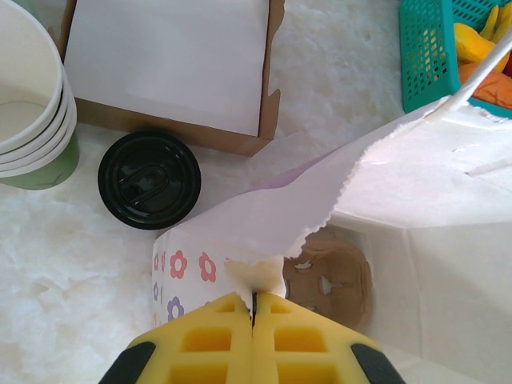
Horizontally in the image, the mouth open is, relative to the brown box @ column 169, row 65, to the right.
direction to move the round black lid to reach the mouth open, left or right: right
